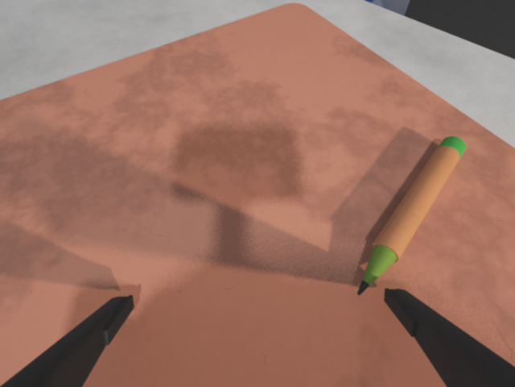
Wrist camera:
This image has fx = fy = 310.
[INFO] up-down alignment to the surface at (459, 195), tool frame: Up: 1.2 inches
[INFO] L/R of the marker located at (412, 210) w.r.t. gripper: Right
[INFO] the marker located at (412, 210) forward distance from tips along the tool axis: 0.7 inches
[INFO] move to the surface at (197, 55) in tool frame: Left: 1.6 inches, up: 4.4 inches, forward: 4.9 inches
